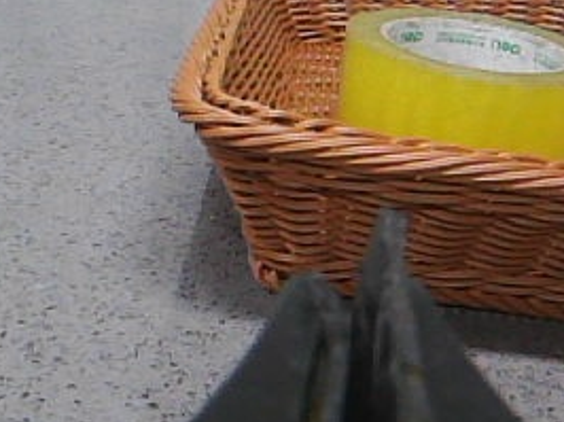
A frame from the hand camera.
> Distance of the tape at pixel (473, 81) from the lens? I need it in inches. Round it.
15
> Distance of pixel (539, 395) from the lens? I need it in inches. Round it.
12
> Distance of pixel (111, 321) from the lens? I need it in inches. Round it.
13
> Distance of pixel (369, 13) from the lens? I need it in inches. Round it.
18
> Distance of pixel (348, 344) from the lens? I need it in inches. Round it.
4
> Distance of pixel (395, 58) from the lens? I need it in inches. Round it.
15
